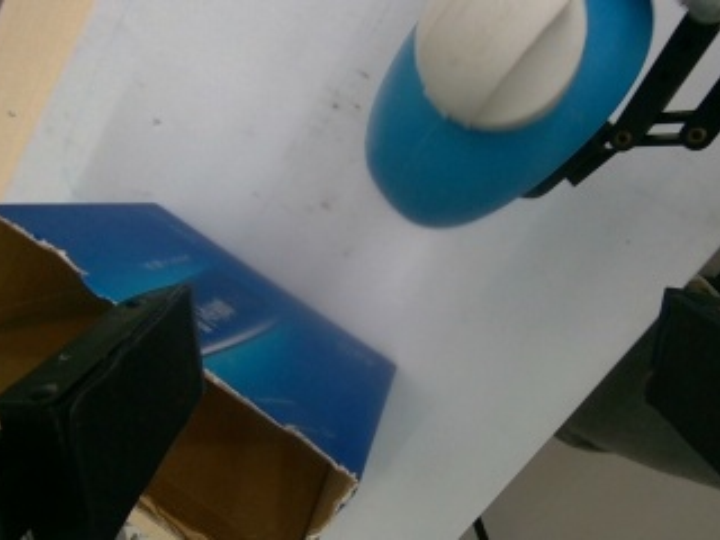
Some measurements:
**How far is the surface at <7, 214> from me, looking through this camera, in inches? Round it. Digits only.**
10

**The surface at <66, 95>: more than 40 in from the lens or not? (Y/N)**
N

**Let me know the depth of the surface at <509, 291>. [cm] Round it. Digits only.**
38

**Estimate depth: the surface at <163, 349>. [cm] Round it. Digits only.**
8

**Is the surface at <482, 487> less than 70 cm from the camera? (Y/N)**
Y

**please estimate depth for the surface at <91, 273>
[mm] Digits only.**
261

